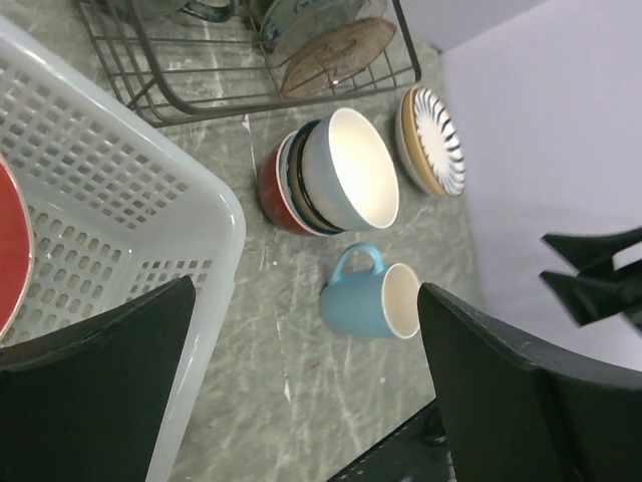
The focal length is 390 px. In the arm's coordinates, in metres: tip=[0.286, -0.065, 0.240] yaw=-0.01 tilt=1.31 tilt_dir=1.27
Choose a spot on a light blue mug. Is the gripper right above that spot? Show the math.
Light blue mug: pixel (371, 301)
Spot straight below the gripper: (93, 324)
Gap right in the picture: about 0.237 m
Gap up in the picture: about 0.037 m
Picture right, in the arm's axes = (cos(yaw), sin(yaw)) = (cos(-0.01), sin(-0.01)) = (1.000, -0.010)
Picture up, in the arm's axes = (-sin(yaw), cos(yaw)) = (0.010, 1.000)
Move = gap right * picture right + gap up * picture up = 0.237 * (1.000, -0.010) + 0.037 * (0.010, 1.000) = (0.237, 0.035) m
New position = tip + move = (0.286, -0.065) + (0.237, 0.035) = (0.523, -0.030) m
Distance to move = sqrt(0.237^2 + 0.035^2) = 0.240 m
Lined up (within 0.02 m)? 0.240 >= 0.02, so no
